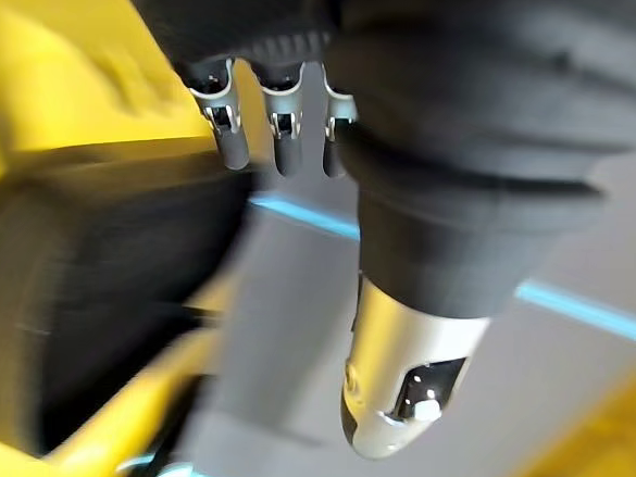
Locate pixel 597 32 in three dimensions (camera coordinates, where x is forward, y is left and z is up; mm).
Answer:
(41, -36, 26)

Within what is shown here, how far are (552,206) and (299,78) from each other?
0.11m

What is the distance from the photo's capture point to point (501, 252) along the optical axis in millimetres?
56

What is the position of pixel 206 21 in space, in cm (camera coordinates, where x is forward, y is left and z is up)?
(7.5, 2.4, 4.7)

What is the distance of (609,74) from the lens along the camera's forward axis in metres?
0.04

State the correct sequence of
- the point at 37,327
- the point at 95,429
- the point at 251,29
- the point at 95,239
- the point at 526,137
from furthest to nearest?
the point at 95,429 > the point at 95,239 > the point at 37,327 > the point at 251,29 > the point at 526,137

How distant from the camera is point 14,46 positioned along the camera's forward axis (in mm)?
102

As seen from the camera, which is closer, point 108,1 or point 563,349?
point 108,1

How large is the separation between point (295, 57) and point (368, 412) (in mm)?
88

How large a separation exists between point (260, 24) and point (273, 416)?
1.13 meters

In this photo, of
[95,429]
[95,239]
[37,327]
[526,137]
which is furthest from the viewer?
[95,429]

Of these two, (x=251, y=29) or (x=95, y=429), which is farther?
(x=95, y=429)

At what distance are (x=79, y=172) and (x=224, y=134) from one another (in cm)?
5.8

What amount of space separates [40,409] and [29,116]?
0.460ft

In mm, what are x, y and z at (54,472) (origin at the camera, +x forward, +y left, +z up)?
(210, 170, -151)

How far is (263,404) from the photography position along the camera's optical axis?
997 millimetres

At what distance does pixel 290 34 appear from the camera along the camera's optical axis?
0.217 feet

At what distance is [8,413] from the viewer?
0.13 meters

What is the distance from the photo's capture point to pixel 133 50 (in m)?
0.15

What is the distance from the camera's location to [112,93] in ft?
0.49

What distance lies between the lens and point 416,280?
0.203 ft

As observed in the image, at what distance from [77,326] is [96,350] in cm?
3.1

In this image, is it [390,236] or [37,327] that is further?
[37,327]
